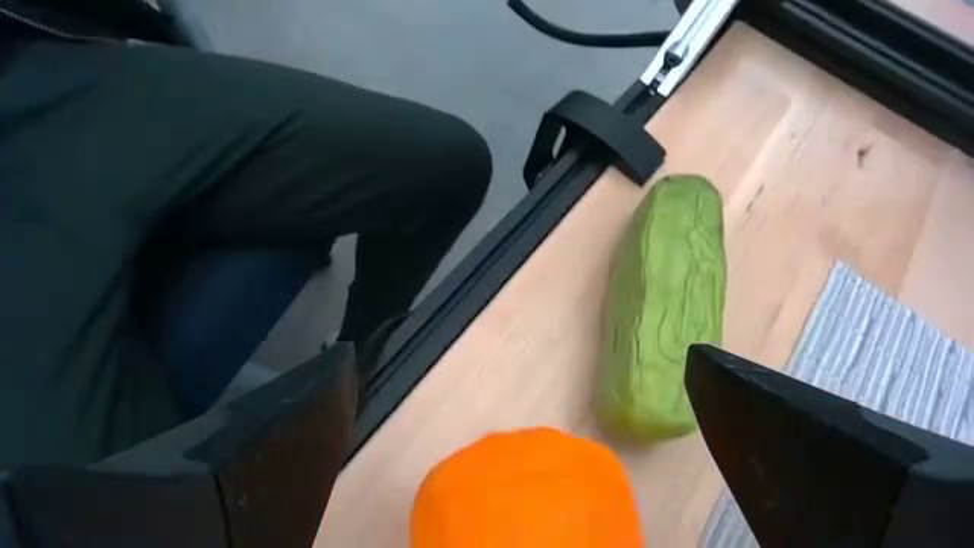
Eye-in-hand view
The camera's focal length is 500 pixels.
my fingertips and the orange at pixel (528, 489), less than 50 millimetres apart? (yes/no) yes
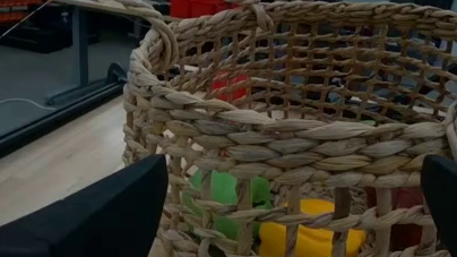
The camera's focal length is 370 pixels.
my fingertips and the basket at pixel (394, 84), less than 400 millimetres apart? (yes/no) yes
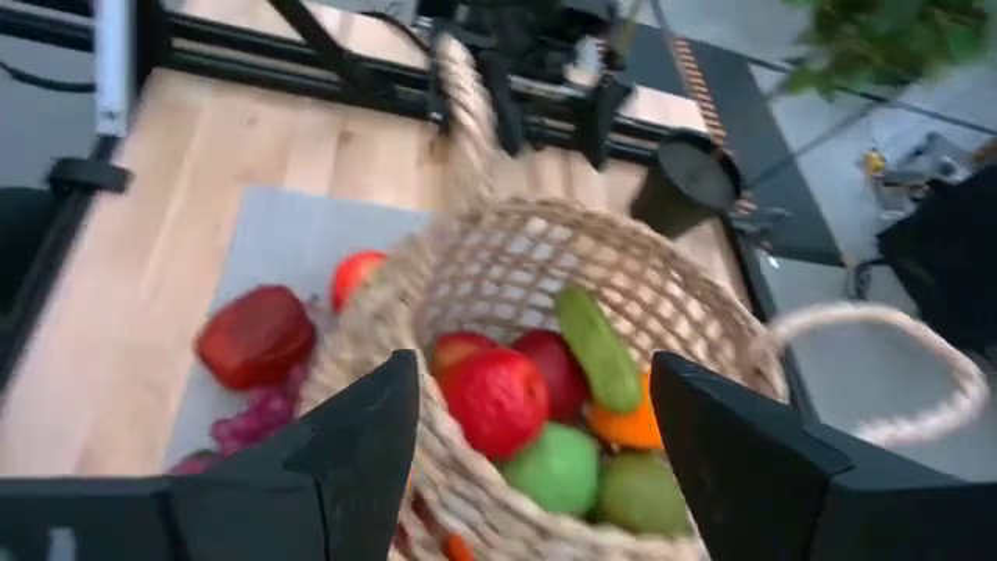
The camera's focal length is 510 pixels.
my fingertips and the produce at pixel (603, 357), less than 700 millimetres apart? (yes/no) yes
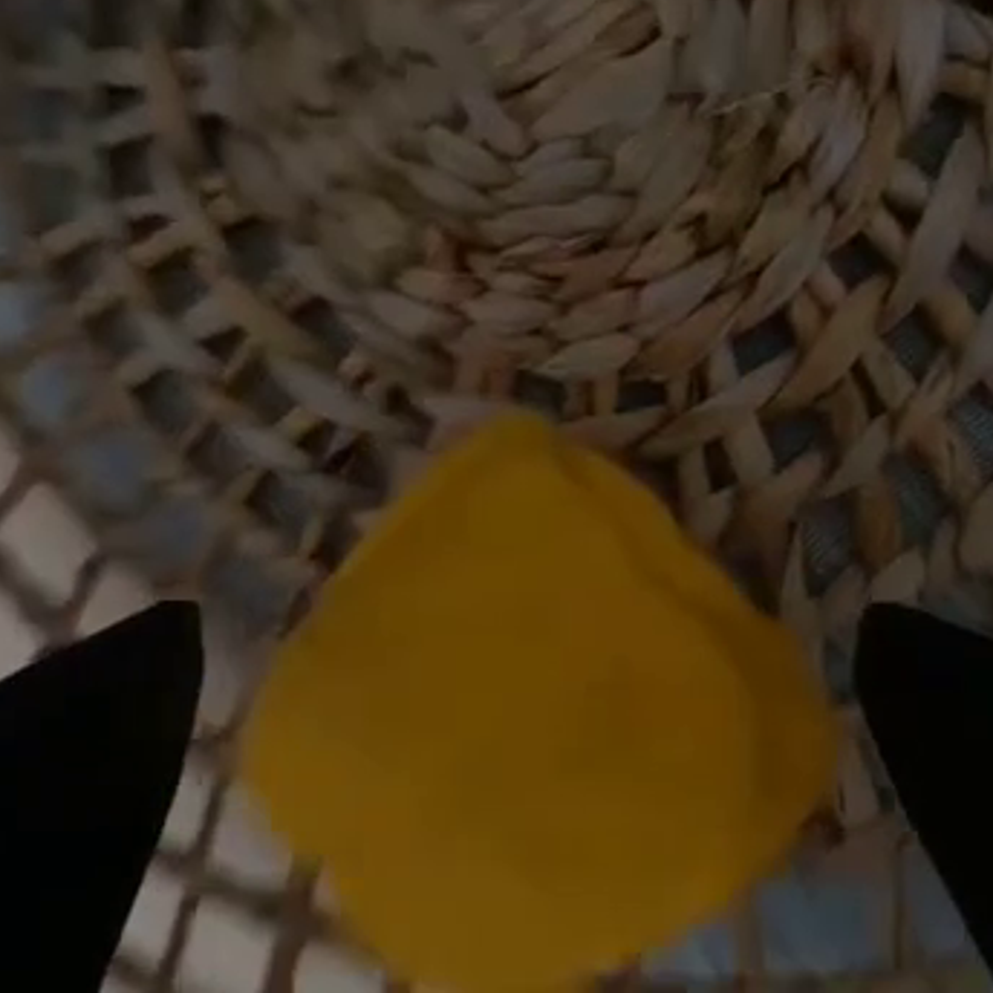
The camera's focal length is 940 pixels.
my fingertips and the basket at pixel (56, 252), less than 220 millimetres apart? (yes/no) yes
